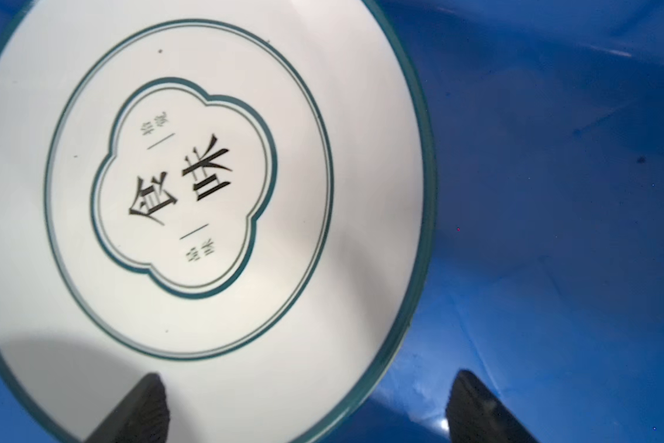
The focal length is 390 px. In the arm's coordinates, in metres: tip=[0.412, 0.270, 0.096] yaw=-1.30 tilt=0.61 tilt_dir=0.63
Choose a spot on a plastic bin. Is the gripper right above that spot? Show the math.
Plastic bin: at (619, 9)
Where the gripper would land: (333, 334)
Offset right in the picture ≈ 0.096 m
Offset up in the picture ≈ 0.102 m
Picture right, in the arm's axes = (cos(yaw), sin(yaw)) = (cos(-1.30), sin(-1.30)) = (0.267, -0.964)
Picture up, in the arm's axes = (-sin(yaw), cos(yaw)) = (0.964, 0.267)
Move = offset right · picture right + offset up · picture up = 0.096 · (0.267, -0.964) + 0.102 · (0.964, 0.267) = (0.124, -0.065) m
Target = tip + move = (0.412, 0.270) + (0.124, -0.065) = (0.536, 0.205) m
Length of the move = √(0.124² + (-0.065)²) = 0.140 m
Lined up (within 0.02 m)? 0.140 ≥ 0.02, so no
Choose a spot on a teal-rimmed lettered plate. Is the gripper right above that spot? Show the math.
Teal-rimmed lettered plate: at (193, 191)
Where the gripper would land: (333, 334)
Offset right in the picture ≈ -0.060 m
Offset up in the picture ≈ 0.048 m
Picture right, in the arm's axes = (cos(yaw), sin(yaw)) = (cos(-1.30), sin(-1.30)) = (0.267, -0.964)
Picture up, in the arm's axes = (-sin(yaw), cos(yaw)) = (0.964, 0.267)
Move = offset right · picture right + offset up · picture up = -0.060 · (0.267, -0.964) + 0.048 · (0.964, 0.267) = (0.030, 0.071) m
Target = tip + move = (0.412, 0.270) + (0.030, 0.071) = (0.442, 0.341) m
Length of the move = √(0.030² + 0.071²) = 0.077 m
Lined up (within 0.02 m)? 0.077 ≥ 0.02, so no
